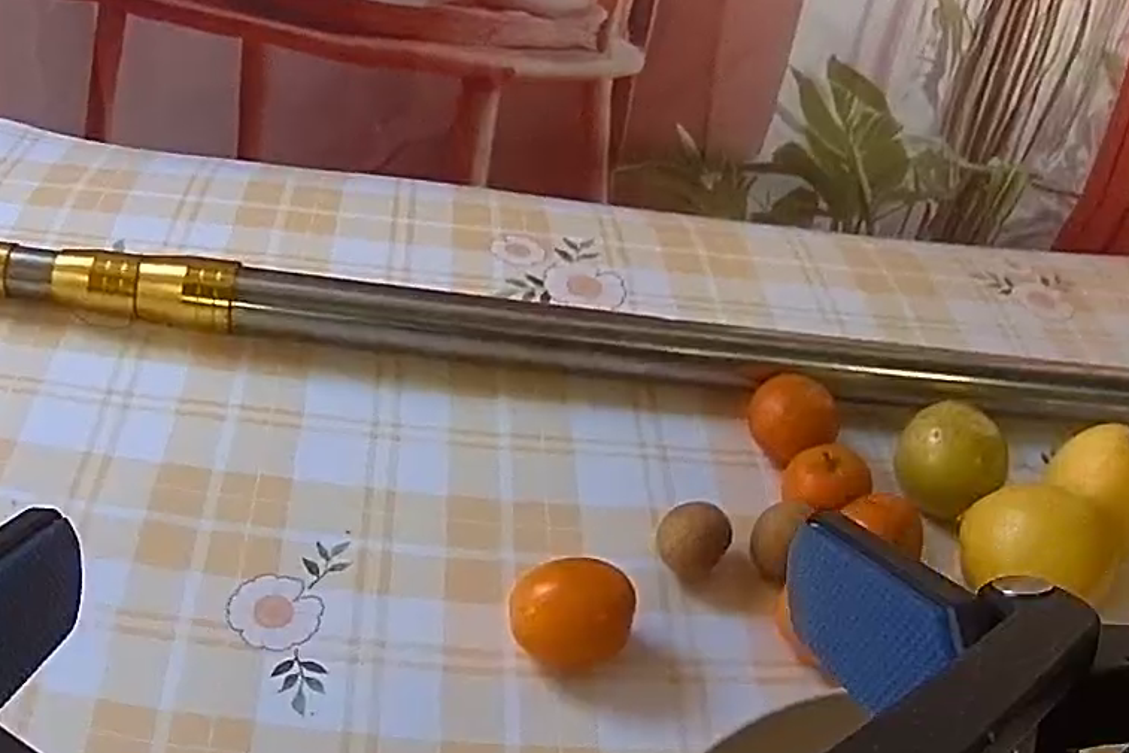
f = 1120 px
Question: Jaw opening for the orange near column 570, row 612? Round it. Don't use digits.
Answer: Four centimetres.

Question: From this vantage point, how far off is the long metal rod? Round it. Don't use digits.
Answer: Forty-five centimetres.

Question: Where along the depth axis is the orange near column 570, row 612, counting from the camera? Round it. Don't use digits.
Answer: Thirty-three centimetres.

